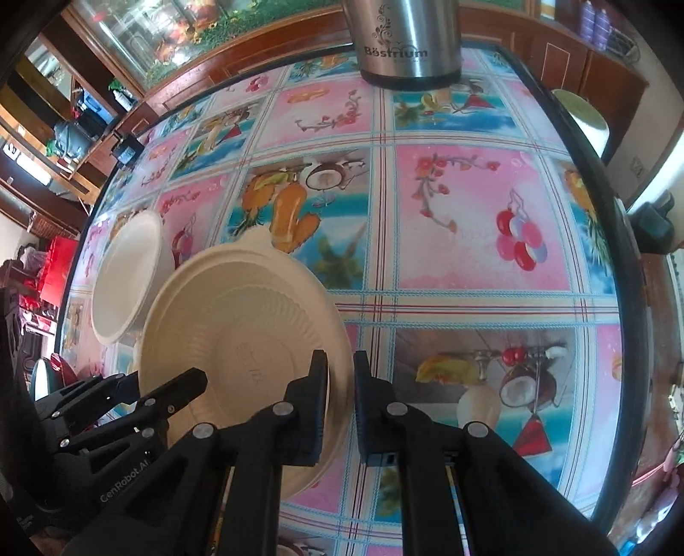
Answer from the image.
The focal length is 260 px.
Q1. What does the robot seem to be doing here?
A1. It seems to be reaching for or handling the beige bowl on the table.

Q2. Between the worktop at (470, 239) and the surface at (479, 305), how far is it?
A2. 43 mm.

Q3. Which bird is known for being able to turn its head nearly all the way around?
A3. The owl.

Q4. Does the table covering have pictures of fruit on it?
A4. Yes, it does.

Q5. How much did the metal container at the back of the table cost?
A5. Can't tell from the photo.

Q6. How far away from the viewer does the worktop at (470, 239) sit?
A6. 153 mm.

